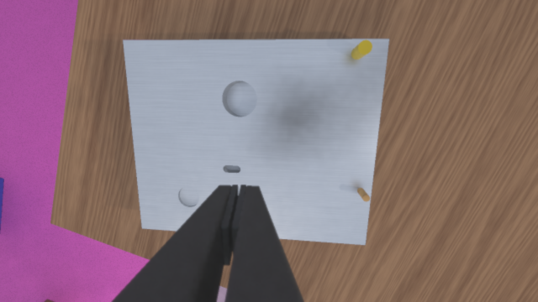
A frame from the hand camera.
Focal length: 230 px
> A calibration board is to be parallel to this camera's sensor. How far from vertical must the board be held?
77°
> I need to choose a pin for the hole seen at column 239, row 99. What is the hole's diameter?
3 centimetres
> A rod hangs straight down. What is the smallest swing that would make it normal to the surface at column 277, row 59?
0°
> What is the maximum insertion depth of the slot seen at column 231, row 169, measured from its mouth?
1 centimetre
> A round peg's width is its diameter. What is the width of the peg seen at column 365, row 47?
1 centimetre
